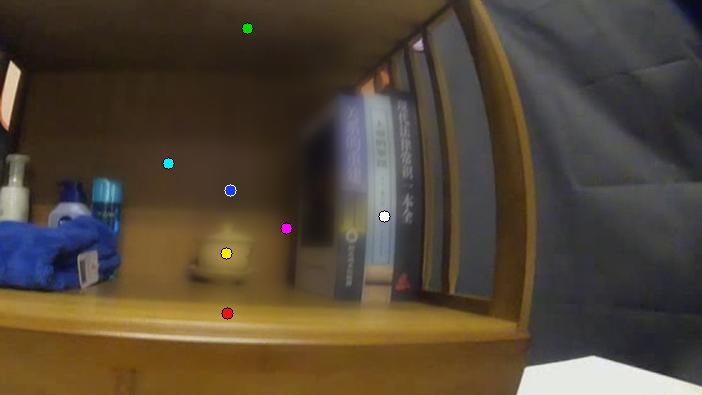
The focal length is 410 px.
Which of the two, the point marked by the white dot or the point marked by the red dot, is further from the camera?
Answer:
The point marked by the white dot.
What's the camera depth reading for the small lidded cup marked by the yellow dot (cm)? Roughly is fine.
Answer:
Approx. 48 cm.
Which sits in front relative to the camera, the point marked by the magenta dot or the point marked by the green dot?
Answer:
The point marked by the green dot.
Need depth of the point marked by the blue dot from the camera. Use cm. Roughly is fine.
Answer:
Approx. 59 cm.
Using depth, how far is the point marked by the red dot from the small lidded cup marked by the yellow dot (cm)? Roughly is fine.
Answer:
Approx. 23 cm.
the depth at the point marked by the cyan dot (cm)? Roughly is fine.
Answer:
Approx. 57 cm.
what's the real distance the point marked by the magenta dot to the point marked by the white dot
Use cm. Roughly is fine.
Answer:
Approx. 22 cm.
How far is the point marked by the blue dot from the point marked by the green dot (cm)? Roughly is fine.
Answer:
Approx. 28 cm.
